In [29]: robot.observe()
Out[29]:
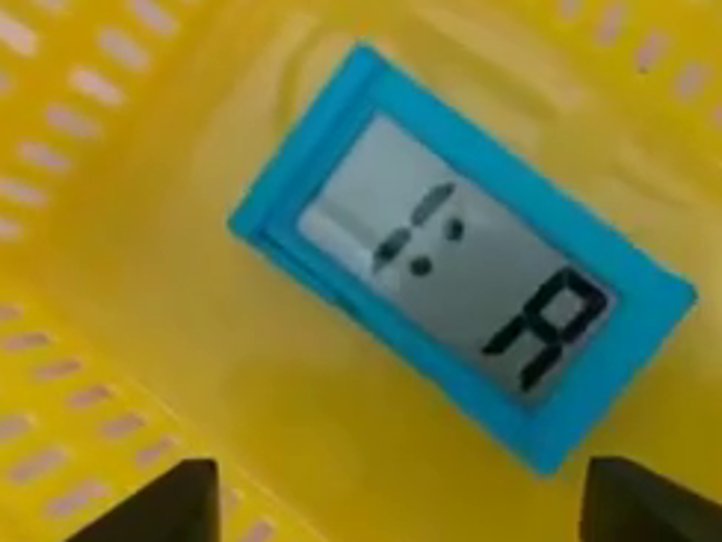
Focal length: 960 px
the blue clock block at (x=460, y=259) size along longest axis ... 6.3 centimetres.
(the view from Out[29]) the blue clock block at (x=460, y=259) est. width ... 3.4 centimetres.
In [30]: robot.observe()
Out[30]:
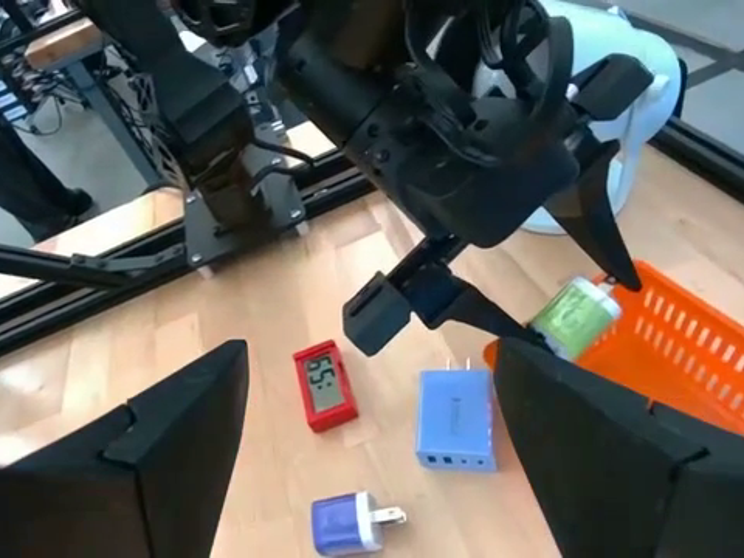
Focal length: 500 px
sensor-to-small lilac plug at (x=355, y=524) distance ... 27.7 centimetres.
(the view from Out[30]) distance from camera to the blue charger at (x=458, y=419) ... 30.0 centimetres.
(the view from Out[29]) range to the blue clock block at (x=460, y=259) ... 14.4 centimetres.
